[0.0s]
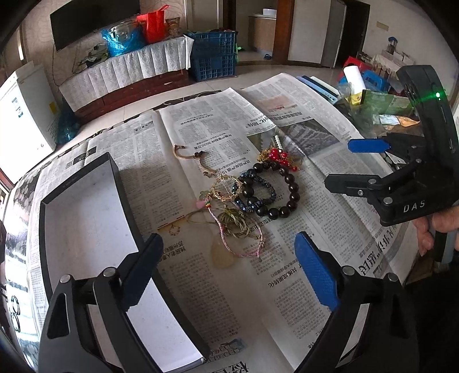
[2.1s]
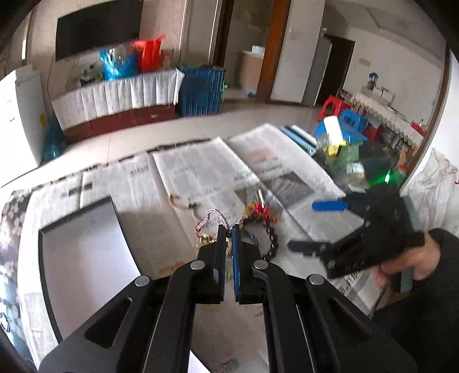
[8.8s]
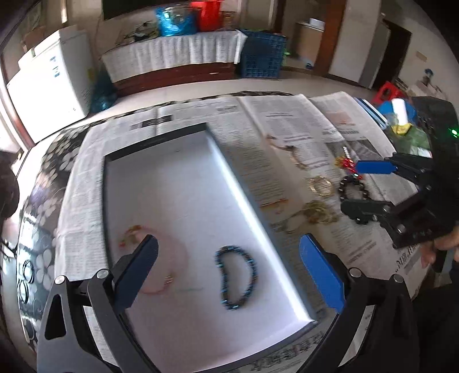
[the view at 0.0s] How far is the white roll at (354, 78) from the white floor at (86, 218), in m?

Approx. 0.692 meters.

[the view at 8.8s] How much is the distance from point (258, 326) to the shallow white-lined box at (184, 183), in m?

Approx. 0.202 meters.

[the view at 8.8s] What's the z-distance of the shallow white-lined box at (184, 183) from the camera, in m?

Approx. 0.239 meters.

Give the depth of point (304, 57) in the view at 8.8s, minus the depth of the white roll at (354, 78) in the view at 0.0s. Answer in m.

1.821 meters.

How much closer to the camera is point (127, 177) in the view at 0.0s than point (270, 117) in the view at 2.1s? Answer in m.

1.783 meters.

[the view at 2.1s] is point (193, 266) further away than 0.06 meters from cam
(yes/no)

Yes.

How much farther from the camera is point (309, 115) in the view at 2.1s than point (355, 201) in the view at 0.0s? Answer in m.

2.299 meters.

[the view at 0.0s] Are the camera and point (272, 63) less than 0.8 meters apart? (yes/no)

No.

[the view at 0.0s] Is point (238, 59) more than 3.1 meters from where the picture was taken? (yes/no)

No.

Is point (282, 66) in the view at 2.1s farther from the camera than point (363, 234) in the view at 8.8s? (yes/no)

Yes.

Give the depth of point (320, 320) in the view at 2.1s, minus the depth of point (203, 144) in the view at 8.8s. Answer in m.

-0.232 meters.

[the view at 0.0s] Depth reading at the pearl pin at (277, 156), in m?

Approx. 0.263 meters.

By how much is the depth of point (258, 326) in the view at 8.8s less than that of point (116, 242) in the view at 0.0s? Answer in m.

0.043 meters.

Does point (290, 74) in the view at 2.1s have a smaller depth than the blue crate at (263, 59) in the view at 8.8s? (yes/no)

No.

